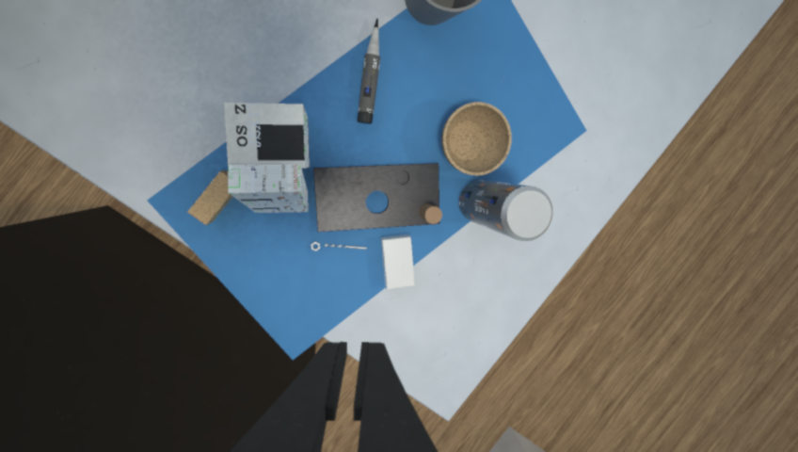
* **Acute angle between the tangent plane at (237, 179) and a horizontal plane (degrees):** 14°
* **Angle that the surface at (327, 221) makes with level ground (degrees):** 0°
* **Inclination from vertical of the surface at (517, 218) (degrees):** 90°
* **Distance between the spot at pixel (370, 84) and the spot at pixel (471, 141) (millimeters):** 139mm
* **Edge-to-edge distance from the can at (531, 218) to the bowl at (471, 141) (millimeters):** 9mm
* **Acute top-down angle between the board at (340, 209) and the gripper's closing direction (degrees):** 3°
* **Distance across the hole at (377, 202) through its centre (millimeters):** 28mm
